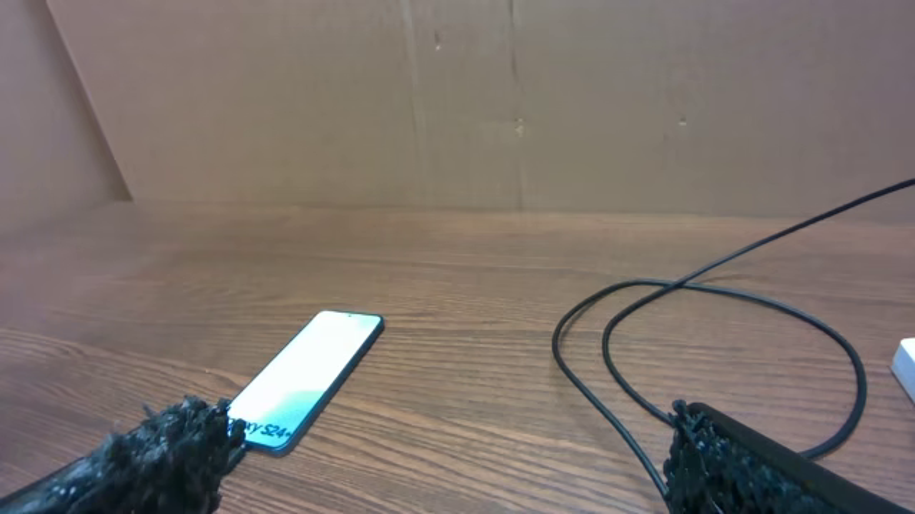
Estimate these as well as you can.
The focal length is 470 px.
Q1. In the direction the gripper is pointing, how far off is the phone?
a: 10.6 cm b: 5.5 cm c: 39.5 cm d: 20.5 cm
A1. d

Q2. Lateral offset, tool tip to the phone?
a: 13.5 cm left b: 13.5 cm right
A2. a

